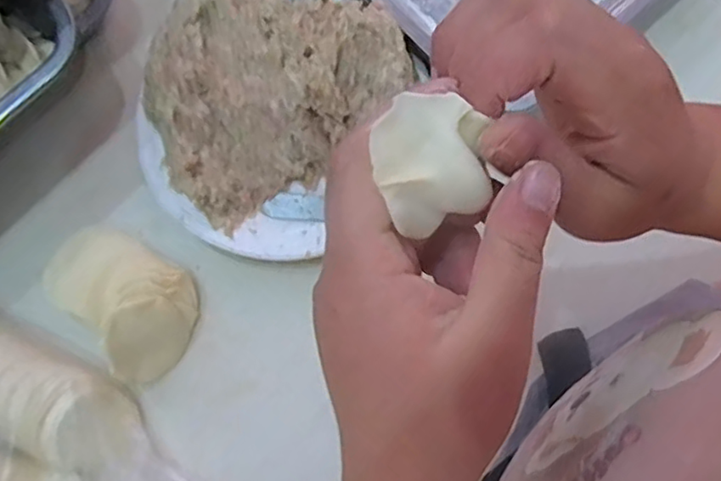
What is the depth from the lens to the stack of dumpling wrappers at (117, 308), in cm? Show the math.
Opposite edges: (72, 236), (178, 363)
True size parallel to the image plane: about 11.9 cm
Apparent size = sqrt((178 - 72)^2 + (363 - 236)^2) = 165 px
Focal length: about 610 px
Depth = focal length * true size / apparent size = 610 * 11.9 / 165 = 44.0 cm
